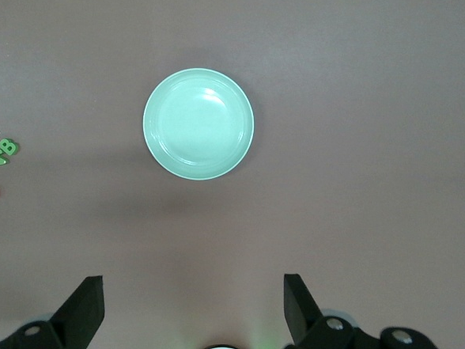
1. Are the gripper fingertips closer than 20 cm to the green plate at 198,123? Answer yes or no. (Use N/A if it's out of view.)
no
